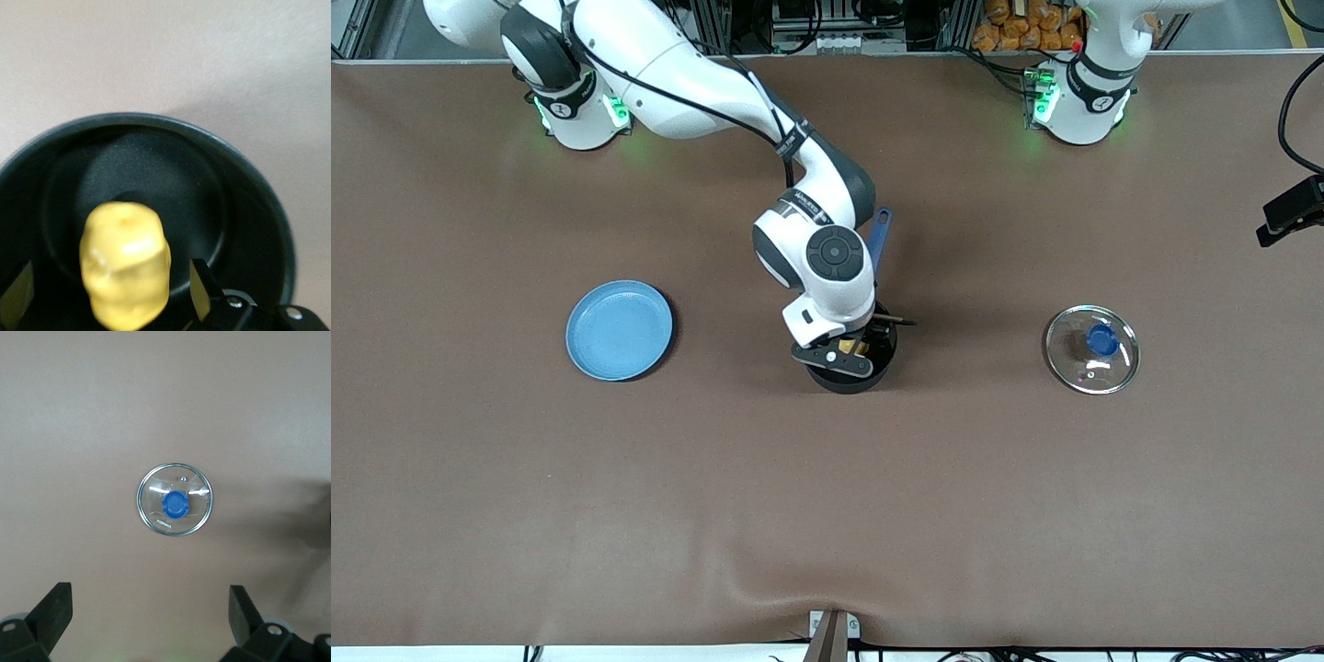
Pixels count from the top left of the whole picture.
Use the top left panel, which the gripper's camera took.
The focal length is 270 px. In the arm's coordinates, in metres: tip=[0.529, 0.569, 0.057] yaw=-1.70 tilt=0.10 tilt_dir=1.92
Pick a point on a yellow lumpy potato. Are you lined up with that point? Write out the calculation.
Yellow lumpy potato: at (124, 271)
Spot straight below the gripper: (112, 258)
Offset right in the image: about 0.007 m
Offset up in the image: about -0.008 m
Image right, in the arm's axes = (cos(yaw), sin(yaw)) = (cos(-1.70), sin(-1.70)) = (-0.129, -0.992)
Image up, in the arm's axes = (-sin(yaw), cos(yaw)) = (0.992, -0.129)
Move = offset right * image right + offset up * image up = 0.007 * (-0.129, -0.992) + (-0.008) * (0.992, -0.129) = (-0.009, -0.006) m
Target = tip + move = (0.529, 0.569) + (-0.009, -0.006) = (0.520, 0.563) m
Distance to move = sqrt((-0.009)^2 + (-0.006)^2) = 0.011 m
Lined up (within 0.02 m)? 0.011 < 0.02, so yes
